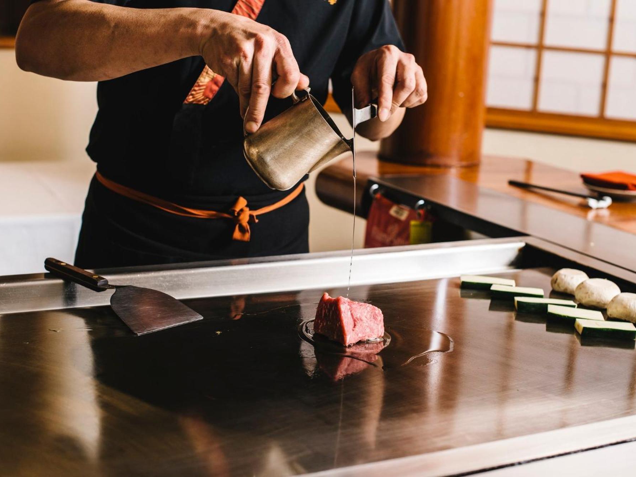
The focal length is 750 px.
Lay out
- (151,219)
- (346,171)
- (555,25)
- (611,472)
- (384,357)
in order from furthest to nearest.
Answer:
(555,25)
(346,171)
(151,219)
(384,357)
(611,472)

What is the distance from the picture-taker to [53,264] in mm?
1165

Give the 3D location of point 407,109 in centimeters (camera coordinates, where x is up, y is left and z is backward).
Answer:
(46, -32, -268)

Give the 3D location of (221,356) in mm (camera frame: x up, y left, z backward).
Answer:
(-156, 128, -987)

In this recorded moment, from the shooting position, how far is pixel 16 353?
3.14ft

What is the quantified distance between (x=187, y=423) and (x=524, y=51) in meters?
3.38

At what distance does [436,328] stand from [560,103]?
2.93 metres

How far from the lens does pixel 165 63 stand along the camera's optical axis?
1.17 metres

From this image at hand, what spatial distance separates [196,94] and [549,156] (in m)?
2.70

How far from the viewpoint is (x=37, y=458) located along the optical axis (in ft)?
2.33

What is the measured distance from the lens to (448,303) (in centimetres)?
124

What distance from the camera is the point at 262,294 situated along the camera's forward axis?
4.08 ft

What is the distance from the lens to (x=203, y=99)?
1378mm

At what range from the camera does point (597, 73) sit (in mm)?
3686

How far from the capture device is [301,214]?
161 centimetres

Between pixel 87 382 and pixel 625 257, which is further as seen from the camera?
pixel 625 257

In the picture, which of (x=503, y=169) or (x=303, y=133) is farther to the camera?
(x=503, y=169)

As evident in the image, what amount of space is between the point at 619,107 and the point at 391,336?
118 inches

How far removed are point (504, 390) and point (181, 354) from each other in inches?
16.4

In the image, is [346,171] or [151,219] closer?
[151,219]

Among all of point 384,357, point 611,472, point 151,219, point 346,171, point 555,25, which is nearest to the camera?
point 611,472

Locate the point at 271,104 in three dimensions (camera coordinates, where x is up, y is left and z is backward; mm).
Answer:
(267, 93, -1486)

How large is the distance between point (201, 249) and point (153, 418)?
689 mm
